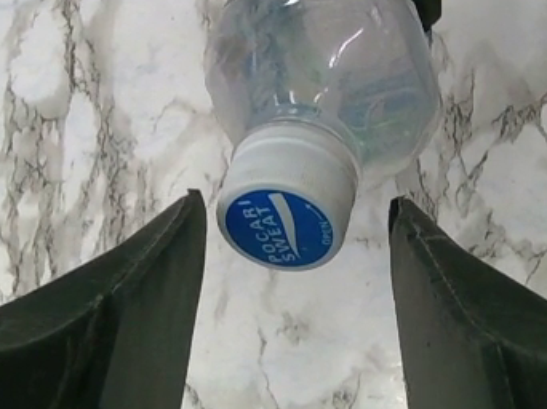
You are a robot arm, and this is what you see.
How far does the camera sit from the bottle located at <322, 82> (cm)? Approx. 15.5 cm
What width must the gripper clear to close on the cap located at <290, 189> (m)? Approx. 0.029 m
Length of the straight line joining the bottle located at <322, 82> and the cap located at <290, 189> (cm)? Approx. 3.3 cm
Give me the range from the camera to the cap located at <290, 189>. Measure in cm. Approx. 13.4 cm
